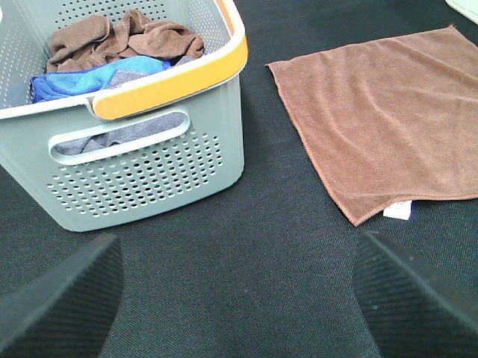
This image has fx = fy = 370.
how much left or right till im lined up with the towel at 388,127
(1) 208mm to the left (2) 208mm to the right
2
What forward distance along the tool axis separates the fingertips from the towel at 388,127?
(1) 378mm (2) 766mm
1
